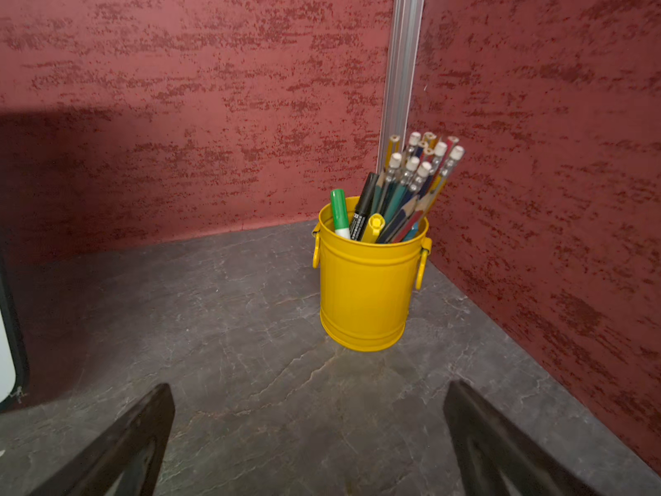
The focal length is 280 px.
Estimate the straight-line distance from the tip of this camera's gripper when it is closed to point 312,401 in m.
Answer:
0.158

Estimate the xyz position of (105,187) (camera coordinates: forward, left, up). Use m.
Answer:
(0.387, 0.339, 0.084)

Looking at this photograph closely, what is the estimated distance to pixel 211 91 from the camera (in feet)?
1.256

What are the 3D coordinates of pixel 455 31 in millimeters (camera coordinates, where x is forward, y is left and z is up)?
(366, -158, 258)

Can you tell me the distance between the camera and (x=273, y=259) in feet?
1.305

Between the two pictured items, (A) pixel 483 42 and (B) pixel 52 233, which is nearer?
(A) pixel 483 42

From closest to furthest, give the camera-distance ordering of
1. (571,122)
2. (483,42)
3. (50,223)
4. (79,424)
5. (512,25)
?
(79,424) → (571,122) → (512,25) → (483,42) → (50,223)

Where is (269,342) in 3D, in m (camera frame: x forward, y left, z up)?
(0.281, 0.063, -0.090)

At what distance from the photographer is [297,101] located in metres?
0.433

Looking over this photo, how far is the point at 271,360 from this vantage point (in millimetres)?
266

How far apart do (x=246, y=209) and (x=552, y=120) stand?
1.367 feet

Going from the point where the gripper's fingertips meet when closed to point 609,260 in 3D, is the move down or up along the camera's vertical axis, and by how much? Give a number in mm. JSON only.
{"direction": "up", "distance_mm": 39}

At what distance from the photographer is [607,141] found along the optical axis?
24.7cm

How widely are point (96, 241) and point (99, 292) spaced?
140mm

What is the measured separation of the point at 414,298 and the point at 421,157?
195 mm

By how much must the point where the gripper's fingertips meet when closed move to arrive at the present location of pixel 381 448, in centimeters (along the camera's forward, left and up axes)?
(11.5, -4.5, -8.8)

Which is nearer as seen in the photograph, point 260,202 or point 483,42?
point 483,42

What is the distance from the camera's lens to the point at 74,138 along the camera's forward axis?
34.8 cm

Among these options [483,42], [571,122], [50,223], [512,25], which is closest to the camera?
[571,122]

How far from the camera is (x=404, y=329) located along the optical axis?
0.295 m

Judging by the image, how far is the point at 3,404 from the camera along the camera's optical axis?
16.3 cm

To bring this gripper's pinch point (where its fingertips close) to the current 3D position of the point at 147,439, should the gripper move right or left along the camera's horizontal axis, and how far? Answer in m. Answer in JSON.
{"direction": "left", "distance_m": 0.046}

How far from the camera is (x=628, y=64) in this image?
0.748ft

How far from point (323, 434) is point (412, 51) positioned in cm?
48.7

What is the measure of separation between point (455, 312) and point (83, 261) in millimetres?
506

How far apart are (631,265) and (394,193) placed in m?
0.207

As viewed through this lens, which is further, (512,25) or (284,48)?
(284,48)
